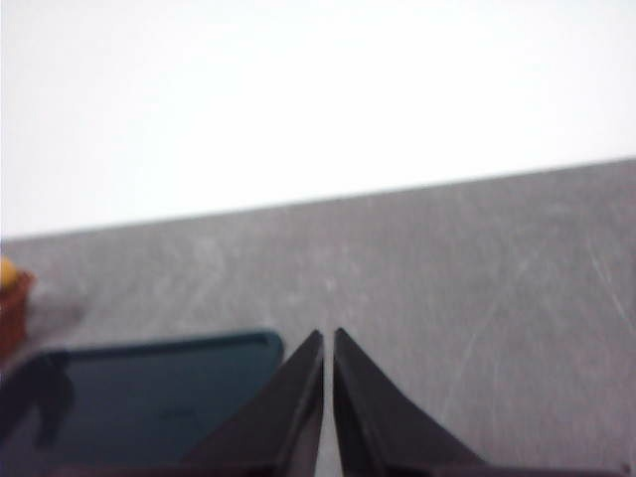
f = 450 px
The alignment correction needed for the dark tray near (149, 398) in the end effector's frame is 15.0 centimetres left and 19.4 centimetres down.
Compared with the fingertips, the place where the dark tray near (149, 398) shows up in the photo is lower.
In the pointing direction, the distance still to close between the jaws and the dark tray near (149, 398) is 20.2 centimetres.
